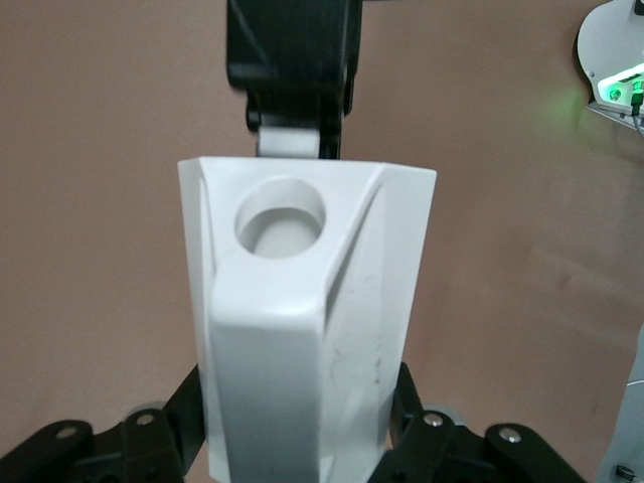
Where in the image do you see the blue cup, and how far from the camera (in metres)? I can't find the blue cup in this picture.
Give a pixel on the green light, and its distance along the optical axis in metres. <618, 85>, 0.601m
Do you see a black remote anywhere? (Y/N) N
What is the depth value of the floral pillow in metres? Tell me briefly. I can't see the floral pillow here.
